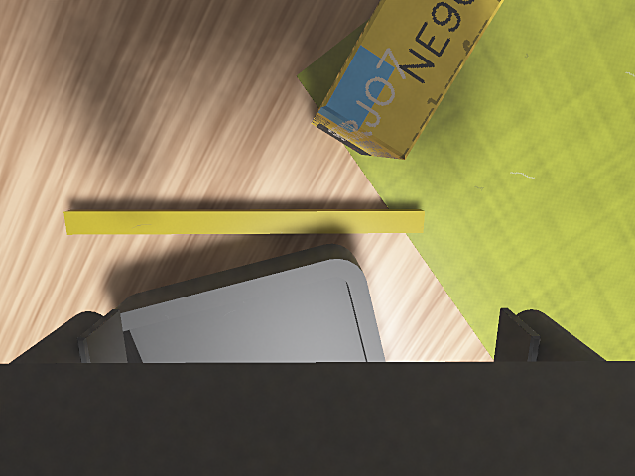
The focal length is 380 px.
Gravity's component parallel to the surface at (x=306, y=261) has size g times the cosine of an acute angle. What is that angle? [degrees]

roughly 1 degree

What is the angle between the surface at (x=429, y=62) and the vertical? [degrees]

roughly 90 degrees

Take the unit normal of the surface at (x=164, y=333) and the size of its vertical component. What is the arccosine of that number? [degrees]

roughly 0 degrees

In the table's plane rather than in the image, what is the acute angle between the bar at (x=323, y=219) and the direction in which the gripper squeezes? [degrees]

roughly 1 degree

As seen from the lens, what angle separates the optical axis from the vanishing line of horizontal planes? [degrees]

roughly 76 degrees

